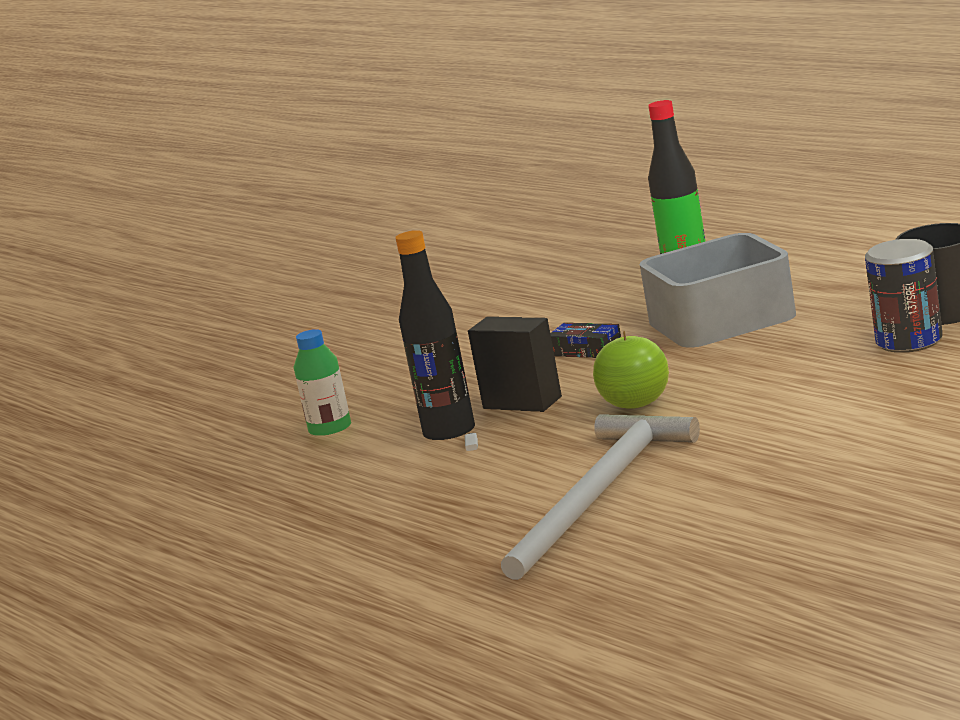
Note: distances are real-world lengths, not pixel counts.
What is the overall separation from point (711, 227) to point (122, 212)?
116.1 centimetres

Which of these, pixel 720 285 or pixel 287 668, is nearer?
pixel 287 668

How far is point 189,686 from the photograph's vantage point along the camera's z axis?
1824 mm

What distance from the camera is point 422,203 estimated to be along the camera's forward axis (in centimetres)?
318.9

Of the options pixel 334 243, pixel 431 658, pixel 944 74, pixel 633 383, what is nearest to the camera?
pixel 431 658

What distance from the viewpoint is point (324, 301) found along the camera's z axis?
281.0cm

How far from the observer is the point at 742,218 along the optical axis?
2.81m

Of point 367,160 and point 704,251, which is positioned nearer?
point 704,251

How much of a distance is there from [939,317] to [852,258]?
33.5cm

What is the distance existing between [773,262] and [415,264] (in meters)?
0.45

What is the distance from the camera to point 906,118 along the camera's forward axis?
3.13 metres

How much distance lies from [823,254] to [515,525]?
2.551 feet

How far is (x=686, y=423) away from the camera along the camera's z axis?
211.3 centimetres

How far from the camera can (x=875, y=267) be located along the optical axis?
2223mm

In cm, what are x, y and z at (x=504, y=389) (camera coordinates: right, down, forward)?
(2.8, 3.3, 229.6)

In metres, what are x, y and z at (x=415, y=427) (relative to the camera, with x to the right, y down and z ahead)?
(-0.073, 0.077, 2.309)

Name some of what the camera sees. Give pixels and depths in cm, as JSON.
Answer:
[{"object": "box", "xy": [515, 363], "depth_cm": 227.3}, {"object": "hammer", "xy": [597, 480], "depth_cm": 202.8}]

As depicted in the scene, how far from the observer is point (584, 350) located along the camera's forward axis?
7.918 ft
